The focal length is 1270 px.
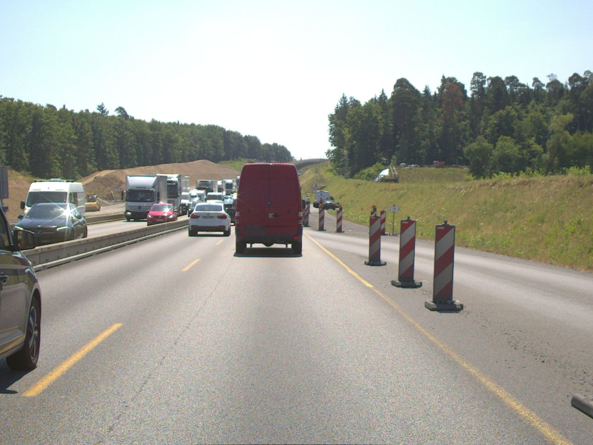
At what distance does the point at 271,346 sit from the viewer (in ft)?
43.7

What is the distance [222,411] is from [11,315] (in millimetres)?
1853

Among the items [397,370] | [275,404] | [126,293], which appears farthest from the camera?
[126,293]

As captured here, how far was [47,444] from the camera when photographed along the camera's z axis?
25.9ft

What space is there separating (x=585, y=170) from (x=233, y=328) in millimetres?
48103

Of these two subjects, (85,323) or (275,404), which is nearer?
(275,404)

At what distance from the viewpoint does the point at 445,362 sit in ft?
39.5

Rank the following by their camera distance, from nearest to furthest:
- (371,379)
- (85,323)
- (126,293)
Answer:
(371,379), (85,323), (126,293)

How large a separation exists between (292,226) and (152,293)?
50.2 feet

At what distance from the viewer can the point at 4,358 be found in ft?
36.8

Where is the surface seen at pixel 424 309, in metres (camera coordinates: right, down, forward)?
(1.81, 1.22, 17.94)

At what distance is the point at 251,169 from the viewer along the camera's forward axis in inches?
1400

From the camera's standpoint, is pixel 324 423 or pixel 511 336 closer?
pixel 324 423

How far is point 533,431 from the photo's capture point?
8.49m

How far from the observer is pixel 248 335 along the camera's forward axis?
14.2 m

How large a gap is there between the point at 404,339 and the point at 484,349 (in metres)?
1.26

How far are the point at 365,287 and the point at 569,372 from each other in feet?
36.2

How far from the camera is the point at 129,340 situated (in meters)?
13.4

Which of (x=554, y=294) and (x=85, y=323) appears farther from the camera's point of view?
(x=554, y=294)

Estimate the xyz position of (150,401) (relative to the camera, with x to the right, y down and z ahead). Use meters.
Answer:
(-1.09, 1.33, 9.52)

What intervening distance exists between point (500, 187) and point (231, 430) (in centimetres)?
6976

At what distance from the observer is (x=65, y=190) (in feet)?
190

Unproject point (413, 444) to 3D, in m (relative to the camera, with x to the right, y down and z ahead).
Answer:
(0.74, 1.38, 7.99)
